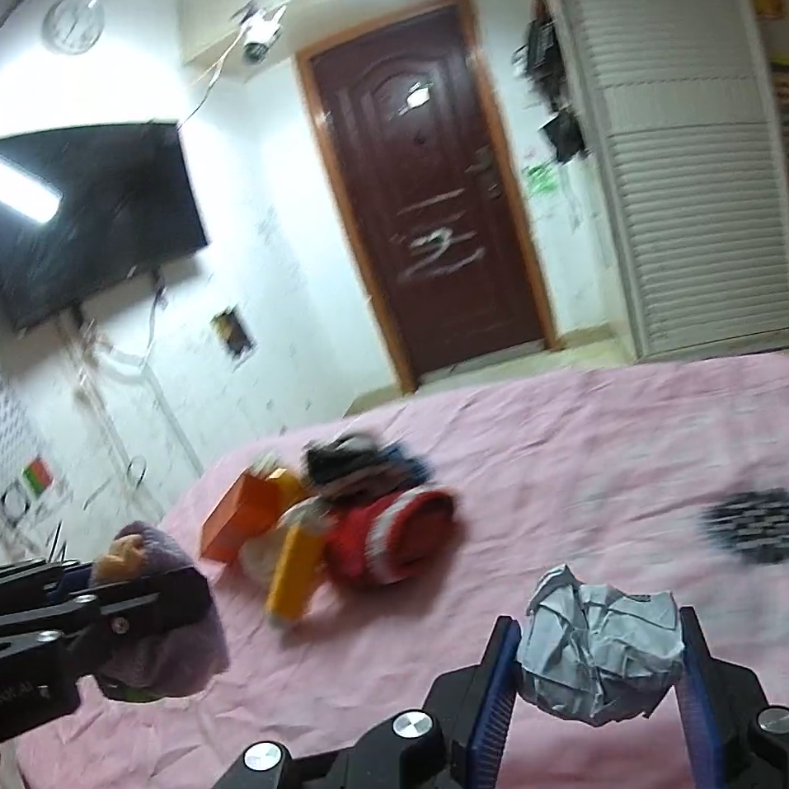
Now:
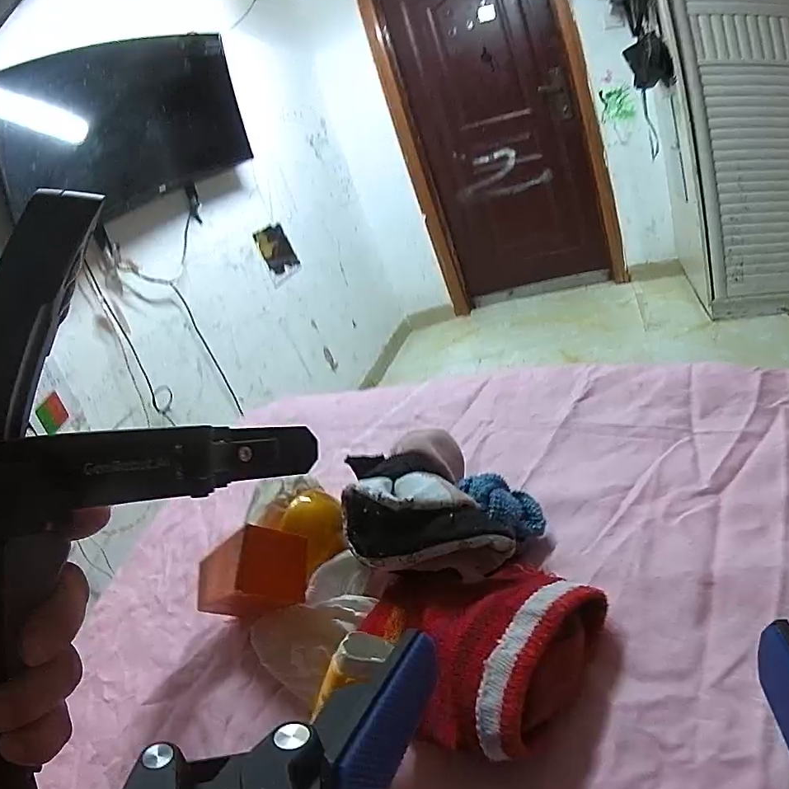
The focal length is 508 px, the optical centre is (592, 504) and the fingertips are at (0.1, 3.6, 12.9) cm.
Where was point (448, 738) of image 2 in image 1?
[355, 572]
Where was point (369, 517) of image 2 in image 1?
[319, 464]
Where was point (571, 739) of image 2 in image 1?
[432, 574]
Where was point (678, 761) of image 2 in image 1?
[494, 577]
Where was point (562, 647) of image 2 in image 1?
[426, 518]
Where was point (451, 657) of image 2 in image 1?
[359, 523]
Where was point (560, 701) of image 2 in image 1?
[425, 549]
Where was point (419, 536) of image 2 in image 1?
[345, 467]
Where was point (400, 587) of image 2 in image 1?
[335, 508]
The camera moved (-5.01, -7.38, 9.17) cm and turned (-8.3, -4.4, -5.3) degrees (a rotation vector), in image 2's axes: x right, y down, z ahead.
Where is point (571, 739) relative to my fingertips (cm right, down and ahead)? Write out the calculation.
Match in image 1: (432, 574)
Lens distortion: large, but it has little effect on this depth
Corrected for the turn = (432, 574) rotated by (8.3, 4.4, 5.3) degrees = (473, 487)
Shift in y = 487 - 739 = -252 px
Pixels from centre = 487 - 504 = -17 px
Depth = (focal length · move down - pixels from centre · move ahead) / shift = (508 · (-7.38) - (-17) · 9.17) / (-252) = (-3749.04 - (-155.89)) / (-252) = -3593.15 / (-252) = 14.3 cm
Right of the camera ≈ -0.6 cm
Down from the camera ≈ 7.2 cm
Offset = (right, down, depth) - fingertips = (-0.6, 7.2, 14.3) - (0.1, 3.6, 12.9) = (-0.7, 3.6, 1.4) cm
Between the fingers? no
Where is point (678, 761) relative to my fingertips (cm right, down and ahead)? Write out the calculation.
Match in image 1: (494, 577)
Lens distortion: too large to triangulate
Estimated depth ≈ 12.6 cm
Right of the camera ≈ 2.4 cm
Down from the camera ≈ 7.1 cm
Offset = (right, down, depth) - fingertips = (2.4, 7.1, 12.6) - (0.1, 3.6, 12.9) = (2.3, 3.5, -0.3) cm
Between the fingers? no
